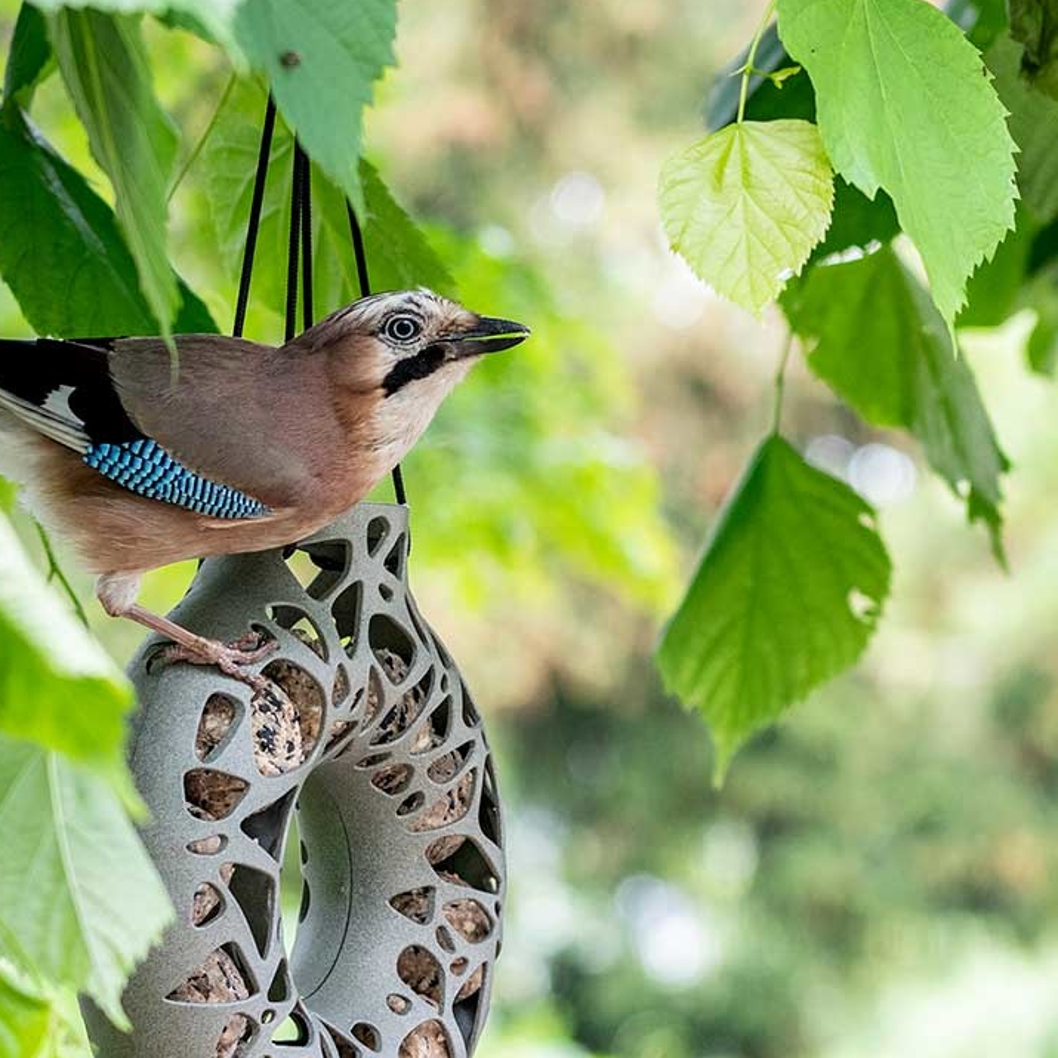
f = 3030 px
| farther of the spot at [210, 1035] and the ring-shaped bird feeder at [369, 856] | The ring-shaped bird feeder at [369, 856]. |
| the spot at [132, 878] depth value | 0.93 m. |
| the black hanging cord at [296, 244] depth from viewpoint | 1.42 m. |
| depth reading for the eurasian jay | 1.28 m. |
